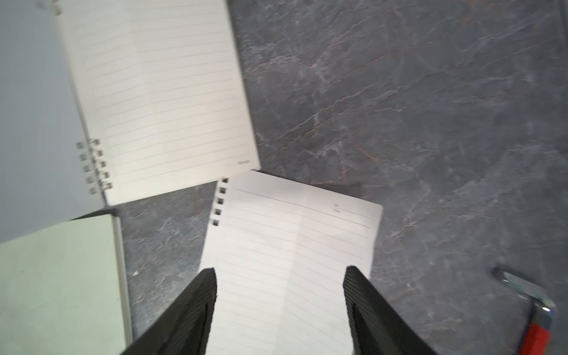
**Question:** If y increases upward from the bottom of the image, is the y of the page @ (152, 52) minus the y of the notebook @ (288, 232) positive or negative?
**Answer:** Positive.

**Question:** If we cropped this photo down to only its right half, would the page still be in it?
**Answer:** No.

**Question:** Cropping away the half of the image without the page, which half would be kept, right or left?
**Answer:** Left.

